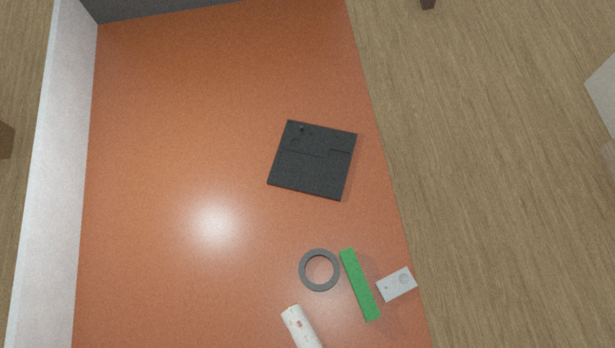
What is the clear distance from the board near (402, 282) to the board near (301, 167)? 9.3 inches
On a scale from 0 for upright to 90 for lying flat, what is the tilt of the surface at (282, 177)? 90°
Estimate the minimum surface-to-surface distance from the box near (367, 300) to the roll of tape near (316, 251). 0.3 inches
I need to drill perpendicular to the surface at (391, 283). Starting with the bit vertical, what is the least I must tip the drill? 0°
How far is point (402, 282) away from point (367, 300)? 4.3 inches
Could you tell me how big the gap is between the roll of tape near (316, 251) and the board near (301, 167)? 5.7 inches
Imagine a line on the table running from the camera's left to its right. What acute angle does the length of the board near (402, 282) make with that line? 26°
